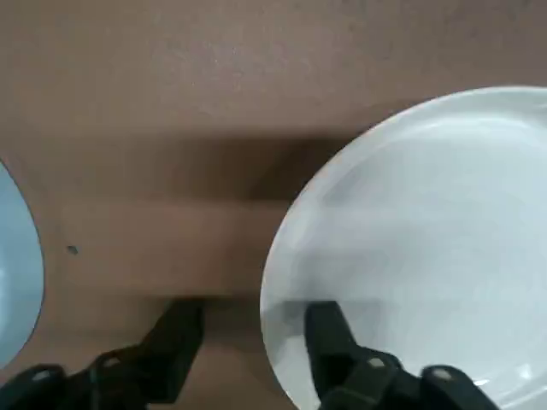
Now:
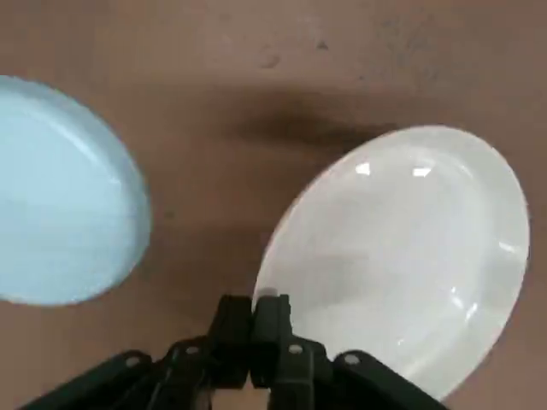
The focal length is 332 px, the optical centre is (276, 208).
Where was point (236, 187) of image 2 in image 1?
[169, 198]
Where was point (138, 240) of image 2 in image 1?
[12, 295]
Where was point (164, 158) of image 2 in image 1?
[51, 158]
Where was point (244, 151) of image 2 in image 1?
[177, 137]
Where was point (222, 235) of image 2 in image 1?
[157, 278]
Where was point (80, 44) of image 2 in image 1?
out of view
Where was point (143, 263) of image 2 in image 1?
[38, 332]
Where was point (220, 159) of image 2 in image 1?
[139, 153]
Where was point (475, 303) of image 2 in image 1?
out of view
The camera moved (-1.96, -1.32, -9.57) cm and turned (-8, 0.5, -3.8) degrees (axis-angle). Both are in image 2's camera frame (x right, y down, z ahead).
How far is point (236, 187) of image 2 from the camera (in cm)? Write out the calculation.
In image 1: (169, 198)
Lens distortion: small
With the camera's turn undone = (169, 198) rotated by (8, -0.5, 3.8) degrees = (167, 144)
Parallax in x = 167 - 236 = -69 px
Pixels from centre = 167 - 276 = -109 px
Depth = (focal length · move right - pixels from centre · move ahead) / parallax = (332 · (-1.96) - (-109) · (-9.57)) / (-69) = (-650.72 - 1043.13) / (-69) = -1693.85 / (-69) = 24.5 cm
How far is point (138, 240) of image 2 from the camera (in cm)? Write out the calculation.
In image 1: (12, 295)
Lens distortion: small
With the camera's turn undone = (12, 295) rotated by (8, -0.5, 3.8) degrees = (10, 230)
Parallax in x = 10 - 138 = -128 px
Pixels from centre = 10 - 276 = -266 px
Depth = (focal length · move right - pixels from centre · move ahead) / parallax = (332 · (-1.96) - (-266) · (-9.57)) / (-128) = (-650.72 - 2545.62) / (-128) = -3196.34 / (-128) = 25.0 cm
